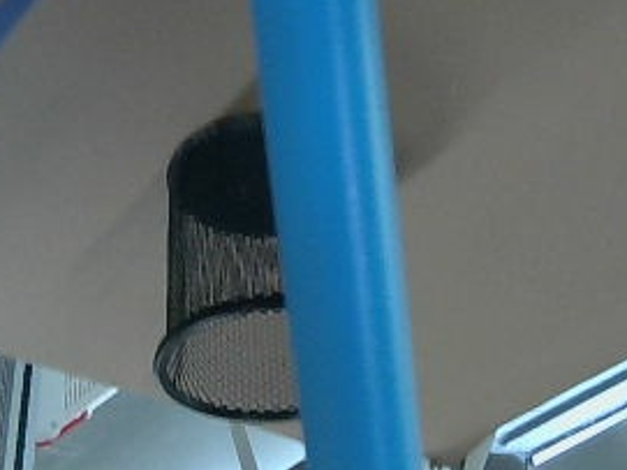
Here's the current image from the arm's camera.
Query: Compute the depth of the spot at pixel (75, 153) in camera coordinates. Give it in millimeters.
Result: Roughly 444 millimeters.
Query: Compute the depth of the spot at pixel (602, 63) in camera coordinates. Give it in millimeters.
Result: Roughly 423 millimeters.
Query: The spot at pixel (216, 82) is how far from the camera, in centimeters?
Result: Roughly 41.6 centimeters.
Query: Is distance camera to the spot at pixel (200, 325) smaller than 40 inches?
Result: Yes.
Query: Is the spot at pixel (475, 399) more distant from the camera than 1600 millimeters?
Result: No.
